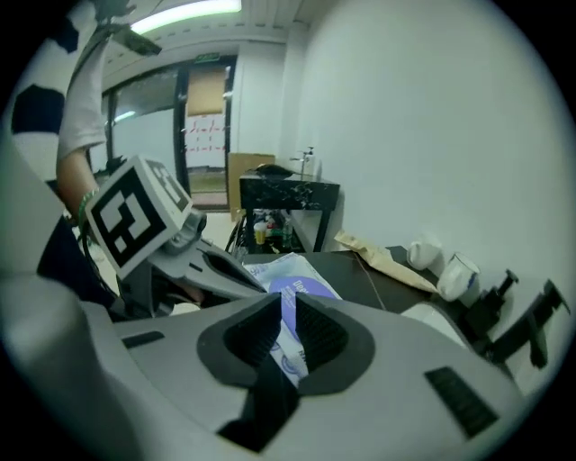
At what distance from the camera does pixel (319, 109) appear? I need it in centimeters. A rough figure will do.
about 81 centimeters
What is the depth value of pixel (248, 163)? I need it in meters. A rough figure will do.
about 1.63 meters
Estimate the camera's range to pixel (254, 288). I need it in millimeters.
about 146 millimeters
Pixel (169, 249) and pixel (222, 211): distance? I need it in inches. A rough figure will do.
about 93 inches
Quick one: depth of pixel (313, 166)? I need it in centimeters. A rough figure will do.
about 89 centimeters
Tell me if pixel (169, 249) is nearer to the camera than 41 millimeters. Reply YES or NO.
NO
